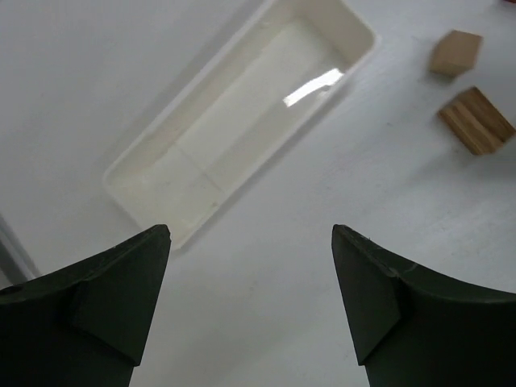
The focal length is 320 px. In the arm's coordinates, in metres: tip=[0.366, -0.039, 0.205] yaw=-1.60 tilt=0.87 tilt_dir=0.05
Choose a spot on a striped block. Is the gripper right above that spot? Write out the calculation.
Striped block: pixel (477, 121)
Going straight down, the gripper lands at: (273, 208)
Error right in the picture ≈ 0.193 m
Error up in the picture ≈ 0.082 m
Picture right, in the arm's axes = (cos(yaw), sin(yaw)) = (cos(-1.60), sin(-1.60)) = (-0.029, -1.000)
Picture up, in the arm's axes = (-sin(yaw), cos(yaw)) = (1.000, -0.029)
Move = error right × picture right + error up × picture up = 0.193 × (-0.029, -1.000) + 0.082 × (1.000, -0.029) = (0.076, -0.195) m
Goal = tip + move = (0.366, -0.039) + (0.076, -0.195) = (0.442, -0.234) m
Length of the move = √(0.076² + (-0.195)²) = 0.209 m
Lined up (within 0.02 m)? 0.209 ≥ 0.02, so no
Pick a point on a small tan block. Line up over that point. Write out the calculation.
Small tan block: pixel (455, 52)
Going straight down, the gripper lands at: (273, 208)
Error right in the picture ≈ 0.172 m
Error up in the picture ≈ 0.145 m
Picture right, in the arm's axes = (cos(yaw), sin(yaw)) = (cos(-1.60), sin(-1.60)) = (-0.029, -1.000)
Picture up, in the arm's axes = (-sin(yaw), cos(yaw)) = (1.000, -0.029)
Move = error right × picture right + error up × picture up = 0.172 × (-0.029, -1.000) + 0.145 × (1.000, -0.029) = (0.140, -0.176) m
Goal = tip + move = (0.366, -0.039) + (0.140, -0.176) = (0.506, -0.215) m
Length of the move = √(0.140² + (-0.176)²) = 0.225 m
Lined up before moving (within 0.02 m)? 0.225 ≥ 0.02, so no
